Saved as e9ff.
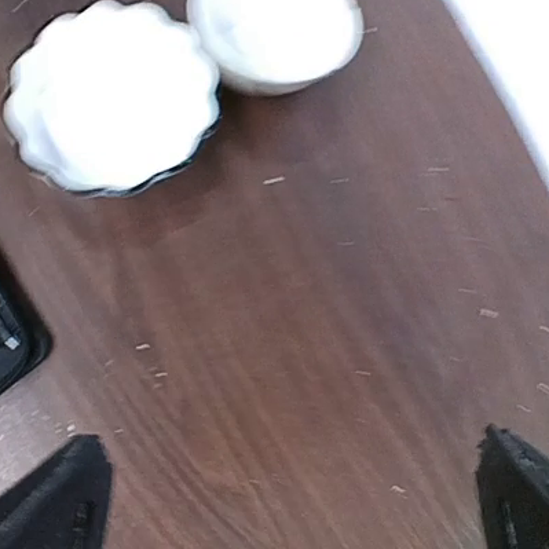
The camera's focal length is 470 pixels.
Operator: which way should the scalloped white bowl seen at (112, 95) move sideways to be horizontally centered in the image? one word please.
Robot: Right.
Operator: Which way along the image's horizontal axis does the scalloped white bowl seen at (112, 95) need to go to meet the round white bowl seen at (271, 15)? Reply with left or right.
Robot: Right.
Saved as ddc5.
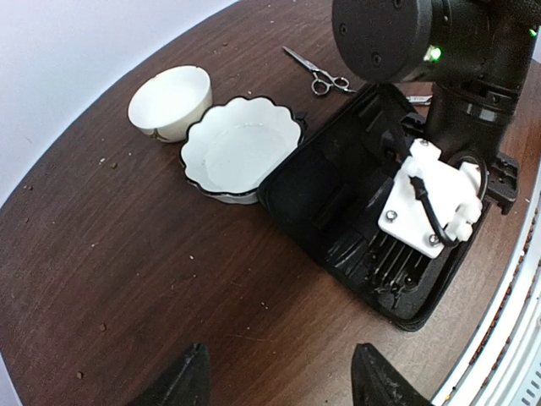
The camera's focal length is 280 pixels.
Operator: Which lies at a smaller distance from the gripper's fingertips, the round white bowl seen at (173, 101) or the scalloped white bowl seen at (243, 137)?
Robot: The scalloped white bowl.
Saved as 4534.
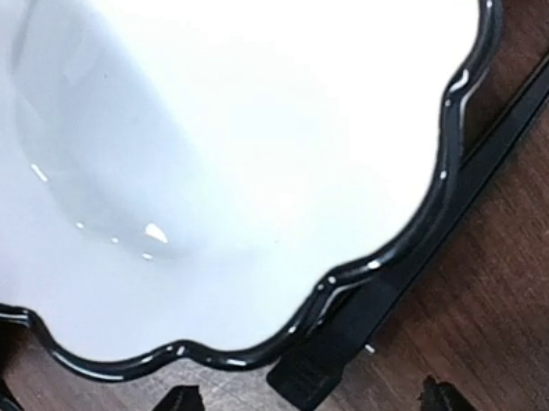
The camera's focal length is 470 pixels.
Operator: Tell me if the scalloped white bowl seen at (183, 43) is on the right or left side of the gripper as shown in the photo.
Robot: Left.
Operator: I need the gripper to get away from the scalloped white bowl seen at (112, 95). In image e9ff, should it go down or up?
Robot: Down.
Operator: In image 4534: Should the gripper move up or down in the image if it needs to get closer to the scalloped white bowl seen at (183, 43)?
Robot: Up.
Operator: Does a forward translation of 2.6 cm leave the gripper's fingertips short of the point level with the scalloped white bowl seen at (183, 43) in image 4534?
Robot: Yes.
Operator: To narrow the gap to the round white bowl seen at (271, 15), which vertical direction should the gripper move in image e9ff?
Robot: Up.
